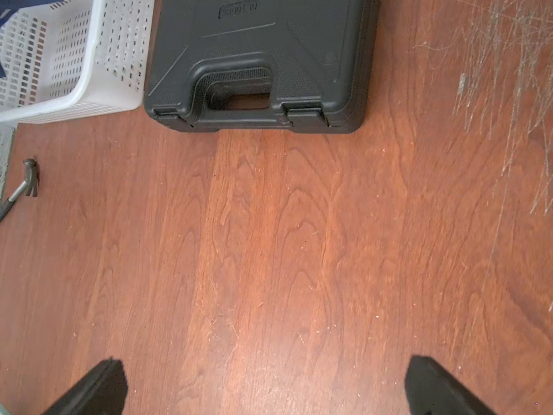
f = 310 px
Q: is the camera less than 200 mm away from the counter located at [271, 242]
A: no
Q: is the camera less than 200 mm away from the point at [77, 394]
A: yes
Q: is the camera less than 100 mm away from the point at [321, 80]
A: no
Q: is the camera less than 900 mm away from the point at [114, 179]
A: yes
